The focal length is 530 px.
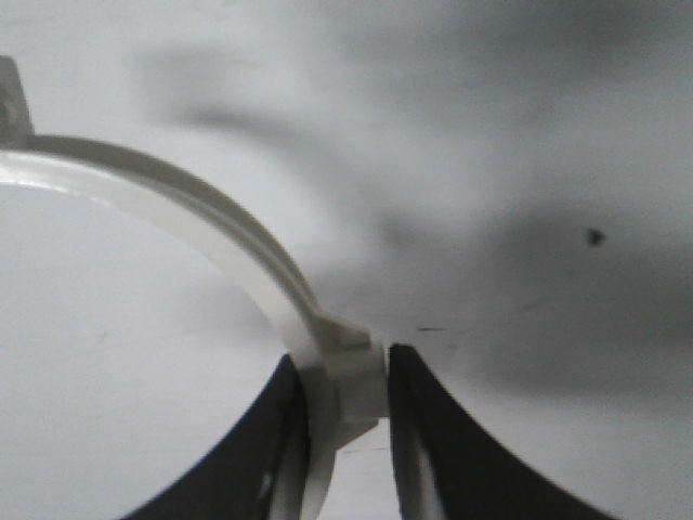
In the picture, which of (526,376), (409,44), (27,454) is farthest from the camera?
(27,454)

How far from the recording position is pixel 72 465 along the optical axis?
19.7cm

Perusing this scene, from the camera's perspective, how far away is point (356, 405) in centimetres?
9.7

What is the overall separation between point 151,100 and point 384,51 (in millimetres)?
68

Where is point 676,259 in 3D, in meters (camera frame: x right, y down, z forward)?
(0.099, 0.004, 0.160)

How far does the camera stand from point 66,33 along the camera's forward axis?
15.0 centimetres

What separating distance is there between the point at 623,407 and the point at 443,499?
0.462 ft

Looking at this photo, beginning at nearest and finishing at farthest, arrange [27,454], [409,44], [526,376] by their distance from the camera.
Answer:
[409,44], [526,376], [27,454]

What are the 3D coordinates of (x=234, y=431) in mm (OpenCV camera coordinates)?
(-16, 28, 80)

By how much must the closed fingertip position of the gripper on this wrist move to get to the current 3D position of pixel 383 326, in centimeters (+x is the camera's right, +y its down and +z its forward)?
(1.0, -0.6, 5.6)

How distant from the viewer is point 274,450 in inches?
3.01

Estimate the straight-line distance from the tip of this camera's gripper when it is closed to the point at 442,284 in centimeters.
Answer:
6.1

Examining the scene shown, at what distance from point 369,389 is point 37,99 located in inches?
5.12

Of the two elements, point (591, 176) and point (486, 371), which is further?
point (486, 371)

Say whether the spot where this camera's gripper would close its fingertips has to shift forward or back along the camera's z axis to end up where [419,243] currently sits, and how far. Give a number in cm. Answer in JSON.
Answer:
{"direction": "forward", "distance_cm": 4.7}

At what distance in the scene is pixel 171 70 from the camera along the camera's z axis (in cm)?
15.2

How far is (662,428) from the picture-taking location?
0.178 metres

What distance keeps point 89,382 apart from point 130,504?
0.172 ft

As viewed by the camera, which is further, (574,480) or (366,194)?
(574,480)

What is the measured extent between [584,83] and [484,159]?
32 mm

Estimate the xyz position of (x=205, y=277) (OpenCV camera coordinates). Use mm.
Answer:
(-44, 10, 171)

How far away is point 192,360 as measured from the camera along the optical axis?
18.1 cm

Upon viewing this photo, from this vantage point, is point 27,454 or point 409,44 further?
point 27,454

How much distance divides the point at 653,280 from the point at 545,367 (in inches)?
1.65

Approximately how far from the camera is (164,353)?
180mm

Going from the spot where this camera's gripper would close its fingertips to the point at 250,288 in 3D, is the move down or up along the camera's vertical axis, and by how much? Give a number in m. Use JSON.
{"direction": "up", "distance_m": 0.024}

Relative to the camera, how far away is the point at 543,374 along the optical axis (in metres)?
0.174
